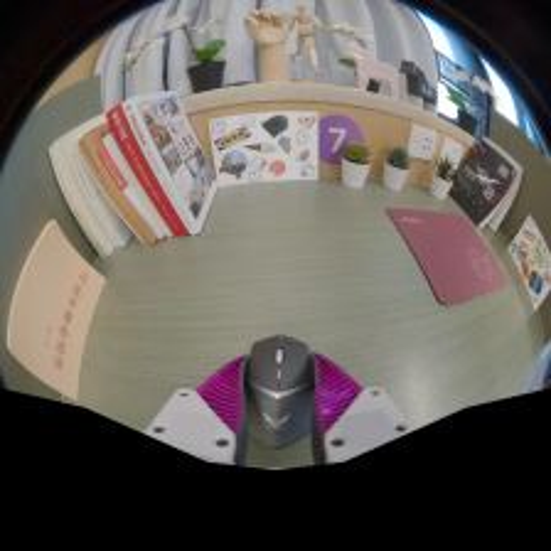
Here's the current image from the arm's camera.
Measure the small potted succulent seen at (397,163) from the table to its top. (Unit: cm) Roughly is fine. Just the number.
9

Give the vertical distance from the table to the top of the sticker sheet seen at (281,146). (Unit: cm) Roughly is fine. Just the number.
14

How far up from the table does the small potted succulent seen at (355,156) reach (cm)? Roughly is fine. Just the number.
9

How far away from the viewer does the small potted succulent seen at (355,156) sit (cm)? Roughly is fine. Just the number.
35

